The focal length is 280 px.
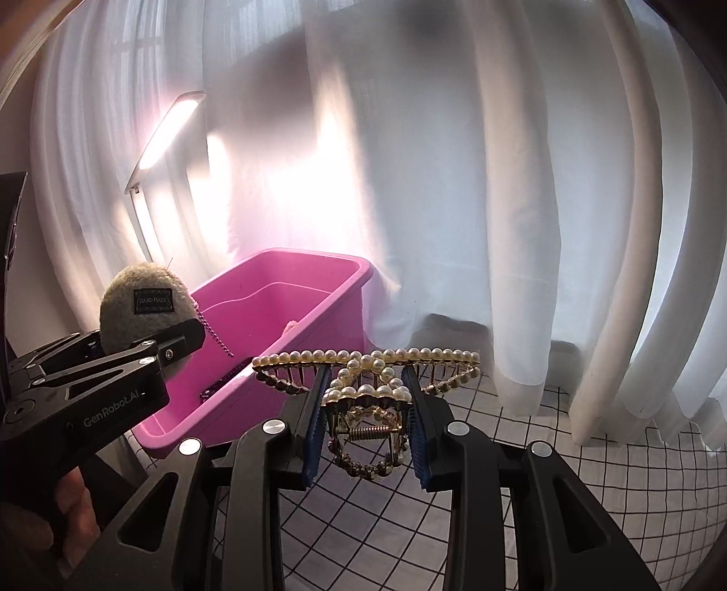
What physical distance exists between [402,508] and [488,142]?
1.336 feet

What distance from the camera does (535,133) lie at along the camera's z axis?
16.0 centimetres

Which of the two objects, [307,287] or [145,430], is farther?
[307,287]

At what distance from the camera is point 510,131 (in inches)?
6.99

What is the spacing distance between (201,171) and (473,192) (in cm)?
49.2

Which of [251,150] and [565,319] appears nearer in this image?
[565,319]

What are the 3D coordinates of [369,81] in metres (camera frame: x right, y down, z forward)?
(0.005, -0.222, 0.208)

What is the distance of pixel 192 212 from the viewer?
0.53 metres

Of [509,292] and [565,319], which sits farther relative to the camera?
[565,319]

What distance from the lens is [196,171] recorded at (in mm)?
433

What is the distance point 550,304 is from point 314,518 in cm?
36.1

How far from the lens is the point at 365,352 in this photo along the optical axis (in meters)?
0.43

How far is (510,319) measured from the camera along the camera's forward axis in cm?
27.6

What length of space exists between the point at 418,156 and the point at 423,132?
0.03m

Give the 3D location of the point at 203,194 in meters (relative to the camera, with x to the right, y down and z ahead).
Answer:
(-0.327, -0.233, 0.468)

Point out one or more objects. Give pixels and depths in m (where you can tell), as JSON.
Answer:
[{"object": "lit desk lamp", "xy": [168, 132]}, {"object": "black grid", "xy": [591, 455]}, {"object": "bin", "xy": [303, 338], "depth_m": 0.270}]

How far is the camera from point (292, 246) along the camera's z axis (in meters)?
0.48

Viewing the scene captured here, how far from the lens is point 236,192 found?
385 millimetres
